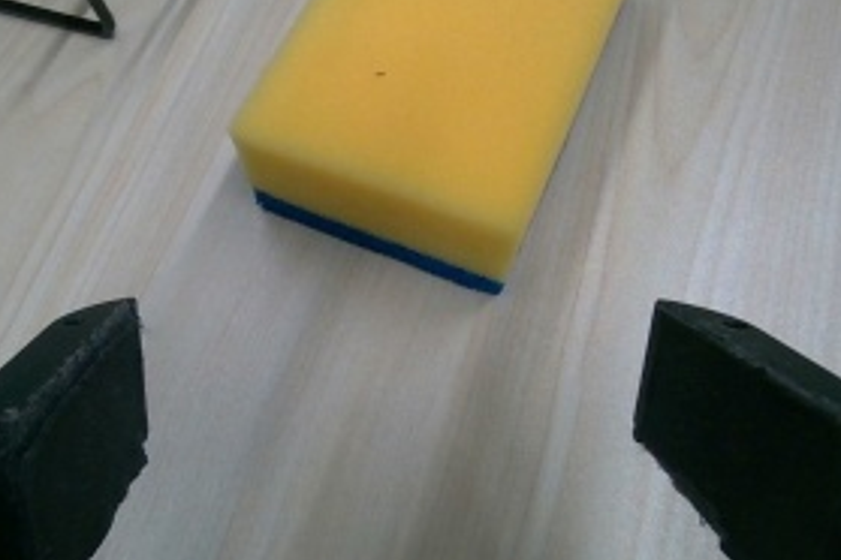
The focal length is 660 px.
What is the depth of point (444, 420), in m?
0.152
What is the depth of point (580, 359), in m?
0.154
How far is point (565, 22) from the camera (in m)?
0.151
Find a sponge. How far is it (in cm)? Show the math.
Pixel: (408, 112)
Endpoints: (305, 10), (570, 119)
Span in the image = √((570 - 305)² + (119 - 10)²) = 287 px
Real span ≈ 6.8 cm
Depth = focal length × real span / span in the image = 660 × 6.8 / 287 = 15.6 cm
